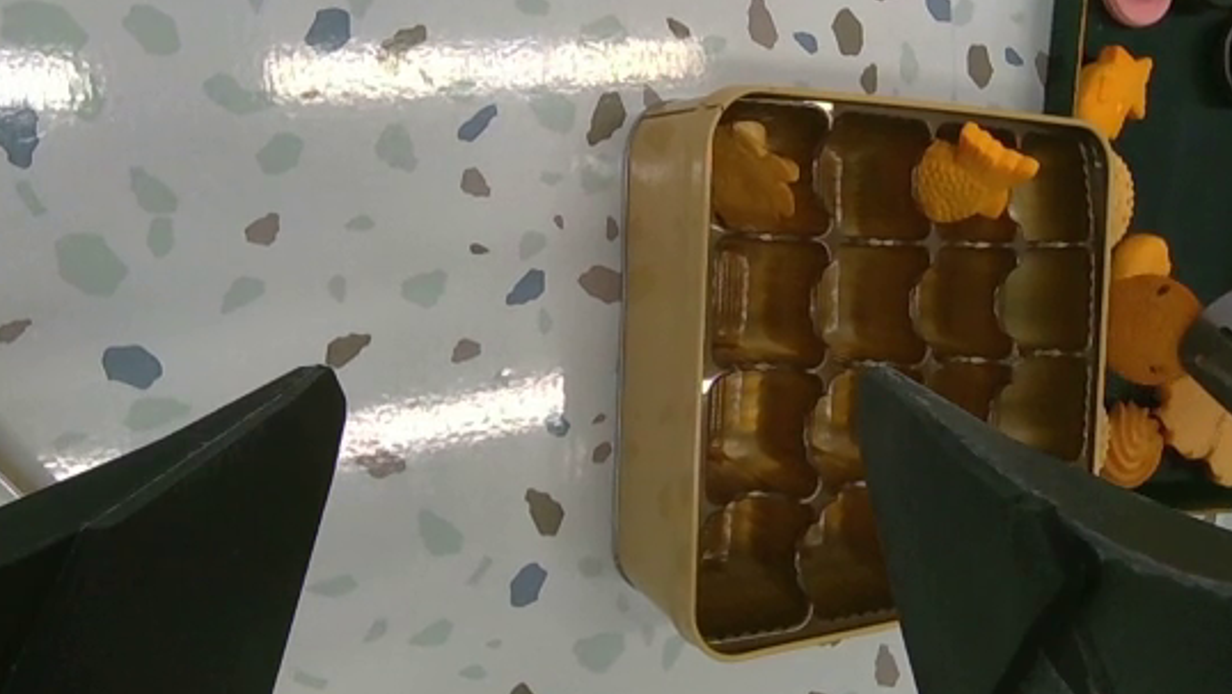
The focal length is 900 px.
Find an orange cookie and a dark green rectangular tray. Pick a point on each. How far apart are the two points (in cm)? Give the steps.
Orange cookie: at (1150, 308), depth: about 39.2 cm
Dark green rectangular tray: at (1221, 172), depth: about 45.6 cm
Difference across the image: about 9.8 cm
Depth difference = 45.6 - 39.2 = 6.4 cm
Total distance = sqrt(difference across the image^2 + depth difference^2) = sqrt(9.8^2 + 6.4^2) = 11.7 cm
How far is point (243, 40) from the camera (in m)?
0.264
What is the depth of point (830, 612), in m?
0.299
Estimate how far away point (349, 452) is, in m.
0.282
